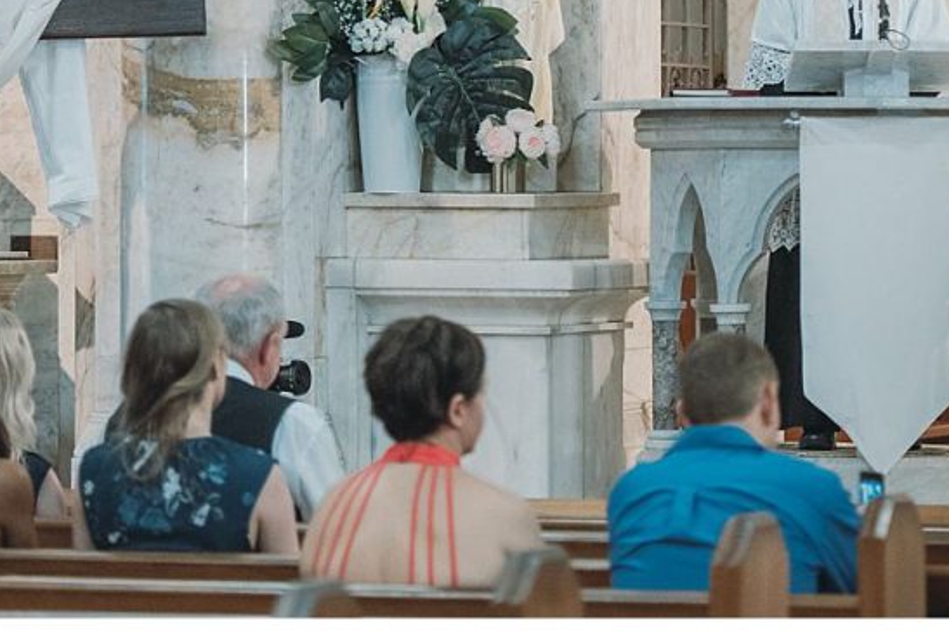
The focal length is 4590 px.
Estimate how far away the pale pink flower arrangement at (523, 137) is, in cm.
1352.1
